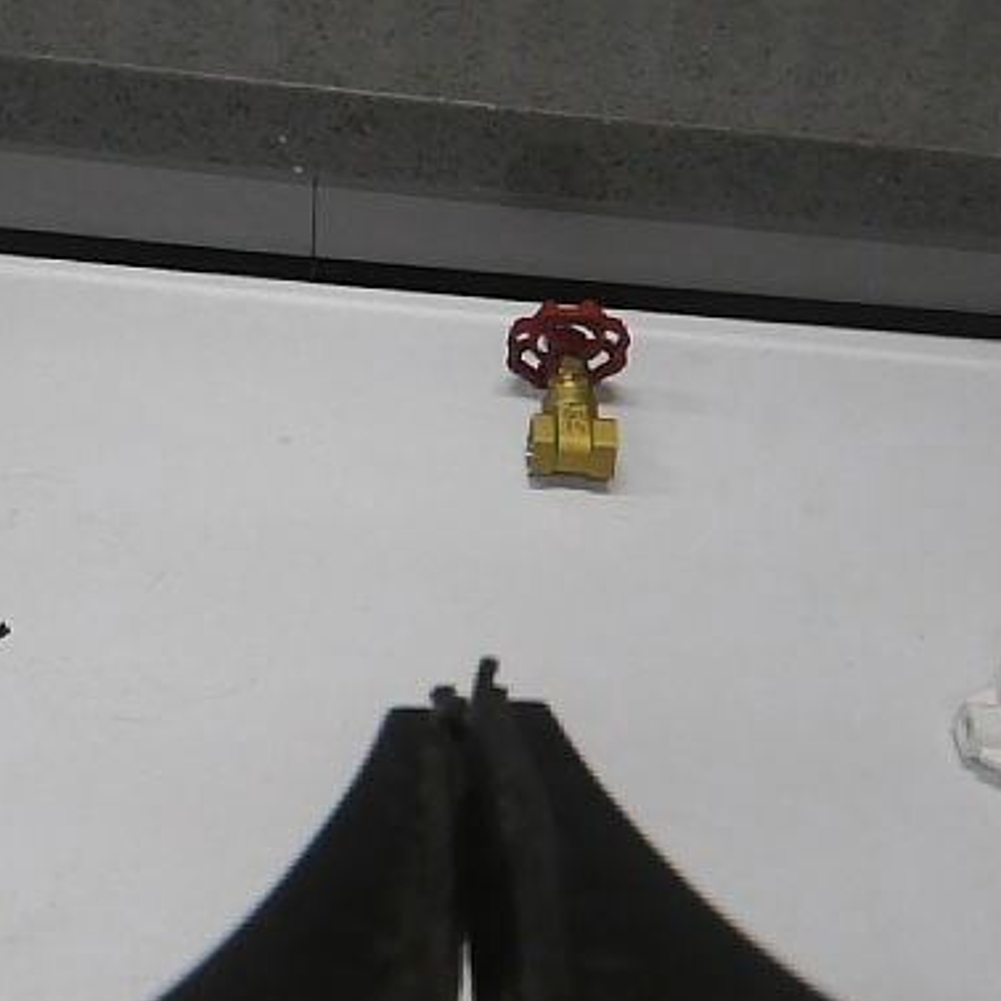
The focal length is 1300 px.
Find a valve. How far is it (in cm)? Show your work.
Position in the image: (568, 350)
Edges: (561, 473), (570, 304)
Size in pixels = √((570 − 561)² + (473 − 304)²) = 169 px
Physical size ≈ 7.2 cm
Distance = focal length × physical size ÷ size in pixels = 1300 × 7.2 ÷ 169 = 55.4 cm
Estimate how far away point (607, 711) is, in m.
0.437
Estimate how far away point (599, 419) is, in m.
0.517
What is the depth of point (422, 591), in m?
0.469
